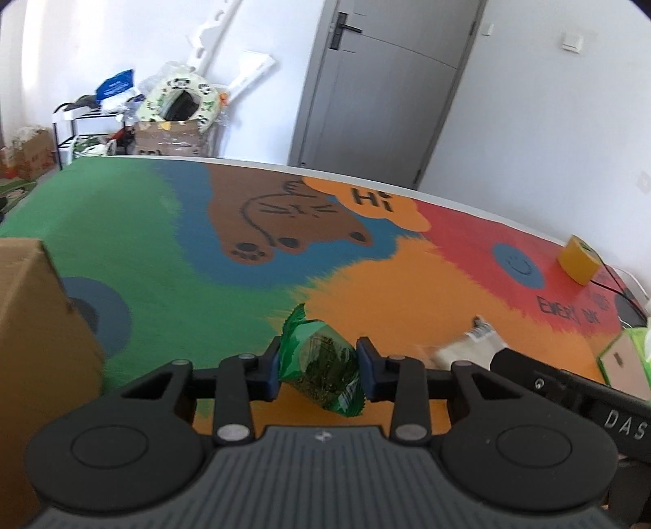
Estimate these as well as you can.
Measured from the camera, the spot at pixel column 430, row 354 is 21 cm away.
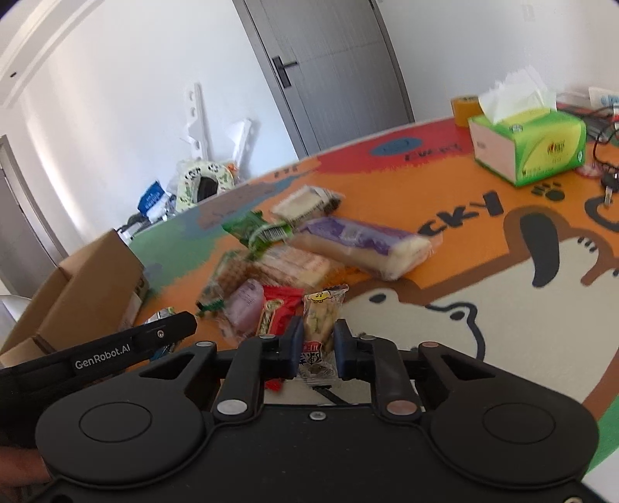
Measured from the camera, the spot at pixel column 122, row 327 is 26 cm away.
